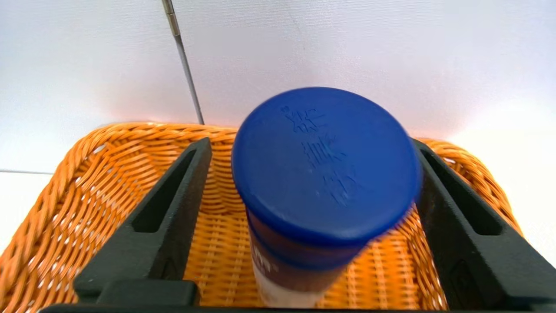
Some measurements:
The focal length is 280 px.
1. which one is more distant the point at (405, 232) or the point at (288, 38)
point at (405, 232)
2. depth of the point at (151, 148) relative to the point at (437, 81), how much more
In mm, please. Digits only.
32
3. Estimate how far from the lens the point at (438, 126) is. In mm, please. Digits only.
218
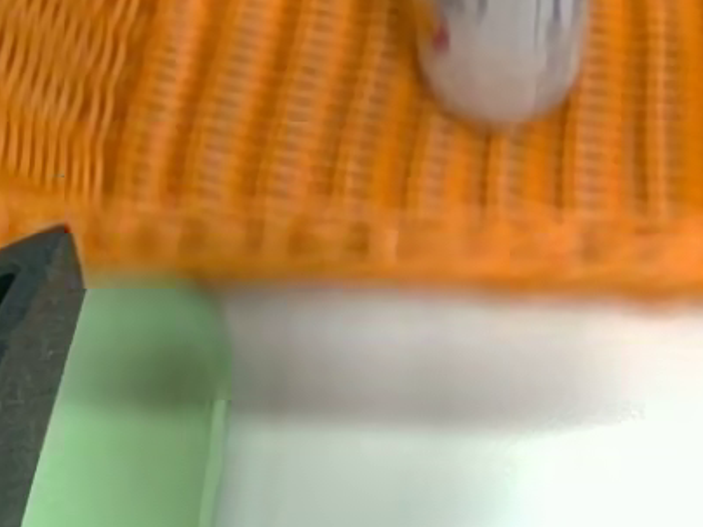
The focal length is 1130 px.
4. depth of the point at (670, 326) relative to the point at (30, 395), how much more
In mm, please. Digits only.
227
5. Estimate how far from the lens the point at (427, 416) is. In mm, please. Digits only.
328
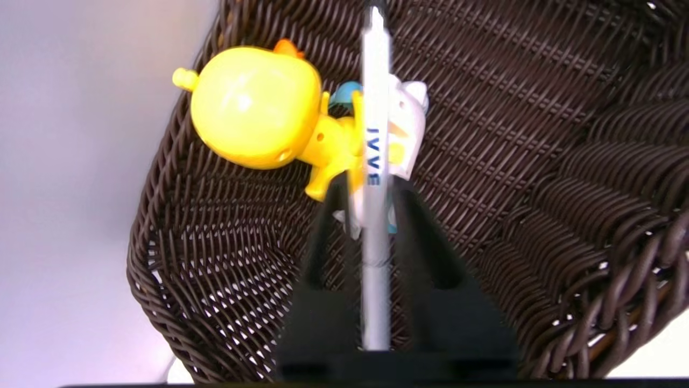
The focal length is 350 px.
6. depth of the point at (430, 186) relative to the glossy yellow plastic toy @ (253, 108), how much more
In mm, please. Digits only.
82
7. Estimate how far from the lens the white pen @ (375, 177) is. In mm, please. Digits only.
118
